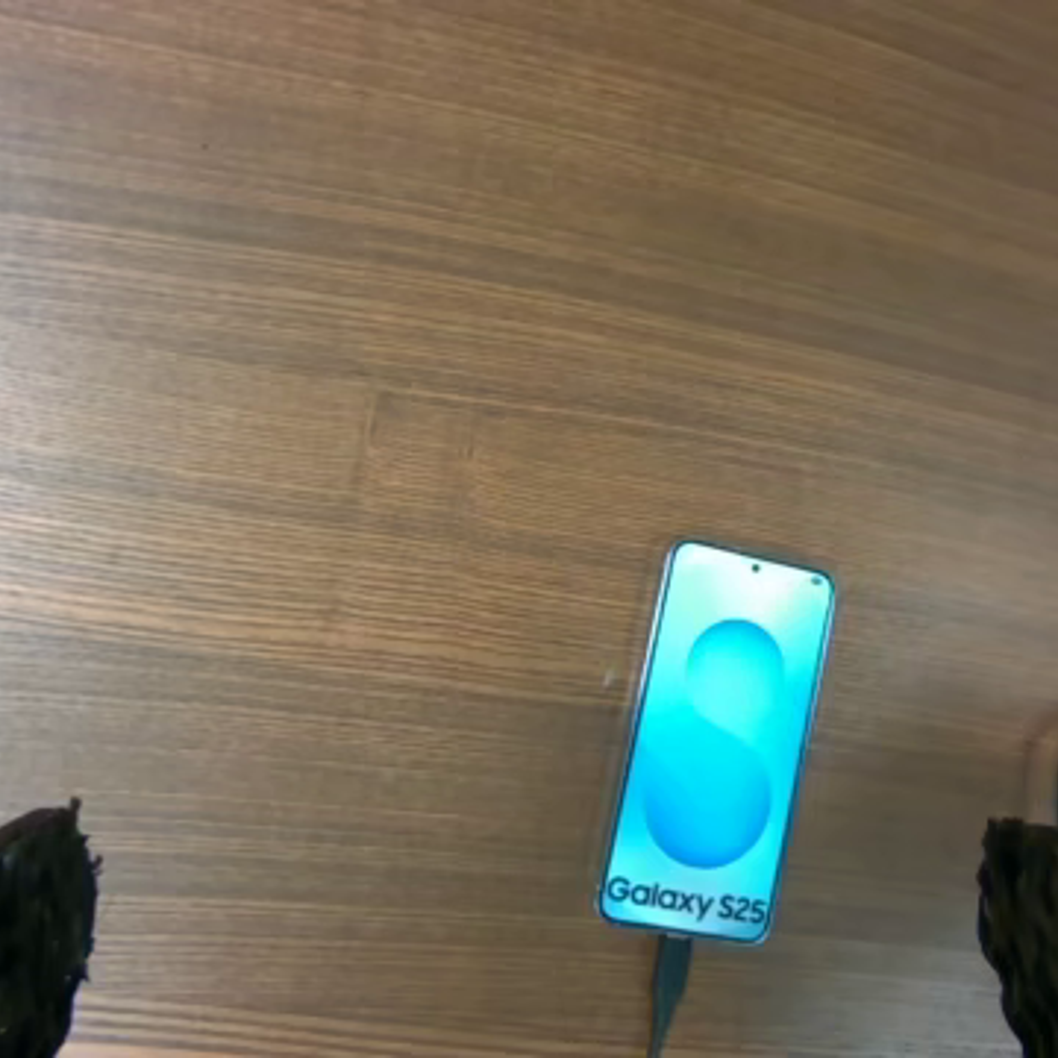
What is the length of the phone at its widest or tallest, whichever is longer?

14.6 cm.

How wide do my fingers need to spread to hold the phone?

6.9 cm.

